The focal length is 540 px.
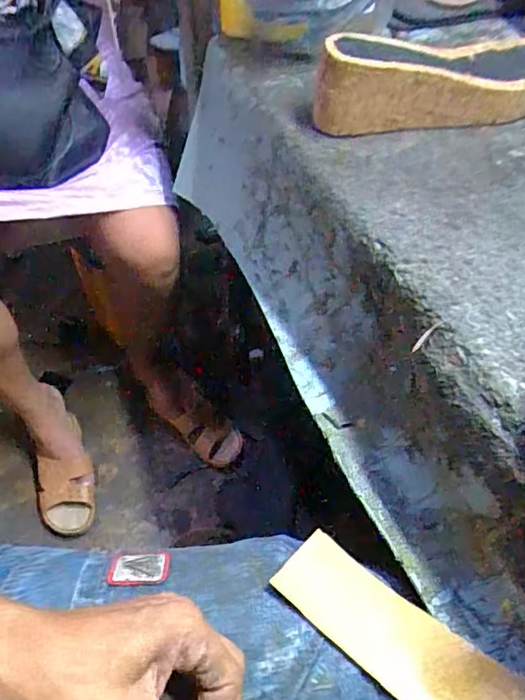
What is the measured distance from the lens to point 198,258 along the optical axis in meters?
1.025

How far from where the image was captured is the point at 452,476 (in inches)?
13.42

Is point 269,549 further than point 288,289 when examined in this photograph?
No

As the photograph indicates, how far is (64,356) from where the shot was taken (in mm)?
1204

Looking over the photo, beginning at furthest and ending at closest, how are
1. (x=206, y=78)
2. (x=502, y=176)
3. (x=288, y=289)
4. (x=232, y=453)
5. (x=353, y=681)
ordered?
(x=232, y=453) > (x=206, y=78) > (x=288, y=289) > (x=502, y=176) > (x=353, y=681)

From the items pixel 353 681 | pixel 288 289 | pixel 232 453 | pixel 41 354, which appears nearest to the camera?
pixel 353 681

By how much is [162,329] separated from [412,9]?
30.64 inches

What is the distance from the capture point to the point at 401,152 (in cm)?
44.7

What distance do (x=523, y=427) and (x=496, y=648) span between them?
0.475ft

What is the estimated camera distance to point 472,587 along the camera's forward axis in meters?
0.345

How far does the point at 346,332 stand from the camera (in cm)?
44.2

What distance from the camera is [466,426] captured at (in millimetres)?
320

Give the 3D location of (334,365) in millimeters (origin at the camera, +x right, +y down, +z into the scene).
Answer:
(61, 13, 456)

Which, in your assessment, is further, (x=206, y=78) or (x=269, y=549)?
(x=206, y=78)

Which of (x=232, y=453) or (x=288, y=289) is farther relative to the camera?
(x=232, y=453)

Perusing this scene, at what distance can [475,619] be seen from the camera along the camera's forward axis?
33.7 centimetres

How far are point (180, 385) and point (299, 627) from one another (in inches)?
30.49

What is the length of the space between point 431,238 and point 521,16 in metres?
0.359

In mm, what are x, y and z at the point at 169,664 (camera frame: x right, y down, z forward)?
(-46, 155, 260)

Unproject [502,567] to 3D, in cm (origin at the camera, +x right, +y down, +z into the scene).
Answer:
(14.7, 13.3, 32.5)

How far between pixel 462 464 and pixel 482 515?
0.034m

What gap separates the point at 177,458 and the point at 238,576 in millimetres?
678

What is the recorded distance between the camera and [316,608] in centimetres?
33.6
